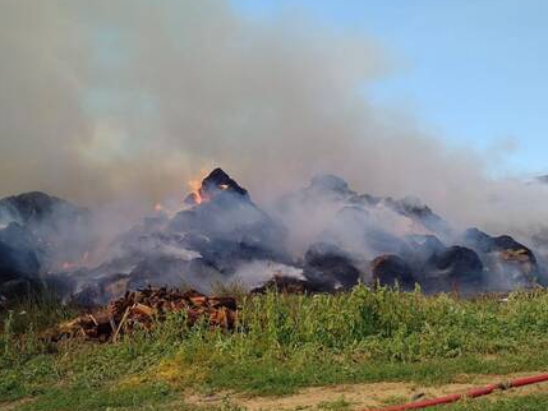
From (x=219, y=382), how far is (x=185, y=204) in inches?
646

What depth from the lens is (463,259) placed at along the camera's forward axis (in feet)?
73.2

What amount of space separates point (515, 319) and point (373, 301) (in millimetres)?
2657

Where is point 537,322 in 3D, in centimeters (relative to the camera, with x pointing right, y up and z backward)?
(460, -205, -1109)

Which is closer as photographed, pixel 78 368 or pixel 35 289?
pixel 78 368

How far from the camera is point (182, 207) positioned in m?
24.2

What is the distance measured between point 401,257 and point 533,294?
7.54m

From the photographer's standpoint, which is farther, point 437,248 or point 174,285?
point 437,248

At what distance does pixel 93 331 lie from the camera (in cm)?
1162

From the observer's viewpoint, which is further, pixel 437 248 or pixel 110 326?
pixel 437 248

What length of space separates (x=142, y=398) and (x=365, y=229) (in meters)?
17.7

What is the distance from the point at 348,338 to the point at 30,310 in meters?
7.57

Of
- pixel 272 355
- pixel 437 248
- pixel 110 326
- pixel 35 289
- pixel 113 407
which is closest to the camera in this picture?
pixel 113 407

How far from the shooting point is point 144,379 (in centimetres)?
847

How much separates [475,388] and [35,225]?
19.2 meters

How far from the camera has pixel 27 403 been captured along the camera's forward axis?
7.59m

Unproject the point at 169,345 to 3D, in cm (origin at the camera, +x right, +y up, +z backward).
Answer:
(-170, -227, -1028)

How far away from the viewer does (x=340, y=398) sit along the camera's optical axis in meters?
7.02

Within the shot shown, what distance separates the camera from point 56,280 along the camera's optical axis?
767 inches

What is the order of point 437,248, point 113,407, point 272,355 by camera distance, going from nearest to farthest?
point 113,407 < point 272,355 < point 437,248

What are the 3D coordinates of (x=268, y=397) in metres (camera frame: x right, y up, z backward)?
(-0.06, -2.24, -7.40)

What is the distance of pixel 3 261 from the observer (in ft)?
66.8

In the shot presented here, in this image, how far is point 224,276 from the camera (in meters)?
19.8
